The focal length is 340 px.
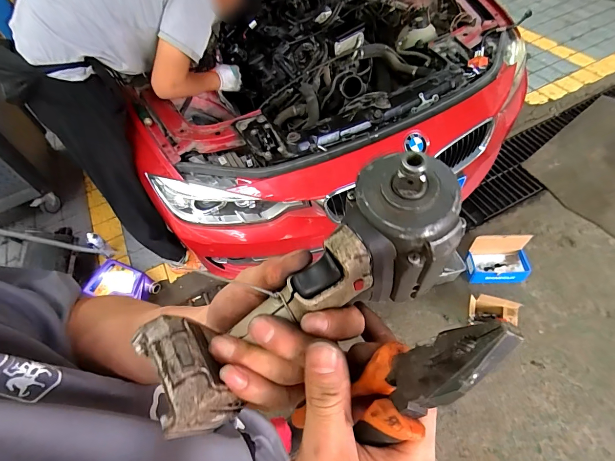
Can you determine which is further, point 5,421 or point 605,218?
point 605,218

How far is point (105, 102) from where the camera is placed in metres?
1.03

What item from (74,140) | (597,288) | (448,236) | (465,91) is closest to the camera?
(448,236)

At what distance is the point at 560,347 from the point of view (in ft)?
4.53

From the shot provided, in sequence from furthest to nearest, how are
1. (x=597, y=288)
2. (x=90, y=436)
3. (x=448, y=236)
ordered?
1. (x=597, y=288)
2. (x=90, y=436)
3. (x=448, y=236)

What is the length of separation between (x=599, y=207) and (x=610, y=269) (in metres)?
0.37

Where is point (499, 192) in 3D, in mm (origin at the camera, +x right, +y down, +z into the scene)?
(1111, -221, 1939)

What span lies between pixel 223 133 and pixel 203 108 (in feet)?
0.87

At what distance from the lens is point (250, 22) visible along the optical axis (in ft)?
4.75

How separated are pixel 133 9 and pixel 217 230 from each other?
26.87 inches

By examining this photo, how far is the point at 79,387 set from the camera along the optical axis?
0.27 m

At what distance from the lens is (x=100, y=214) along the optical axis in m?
2.05

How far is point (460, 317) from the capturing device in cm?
145.7

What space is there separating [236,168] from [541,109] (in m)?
2.20

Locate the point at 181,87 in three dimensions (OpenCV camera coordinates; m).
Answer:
(-0.400, -0.454, 1.067)

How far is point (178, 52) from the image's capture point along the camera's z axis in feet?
3.24

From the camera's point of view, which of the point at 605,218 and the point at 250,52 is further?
the point at 605,218

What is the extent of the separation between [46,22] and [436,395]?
122.2 cm

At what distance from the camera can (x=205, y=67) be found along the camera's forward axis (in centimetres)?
136.3

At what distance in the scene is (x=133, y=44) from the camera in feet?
3.23

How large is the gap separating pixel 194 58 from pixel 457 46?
1037mm

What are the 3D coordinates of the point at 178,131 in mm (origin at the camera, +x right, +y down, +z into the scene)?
(-474, -363, 1232)

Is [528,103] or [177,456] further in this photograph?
[528,103]
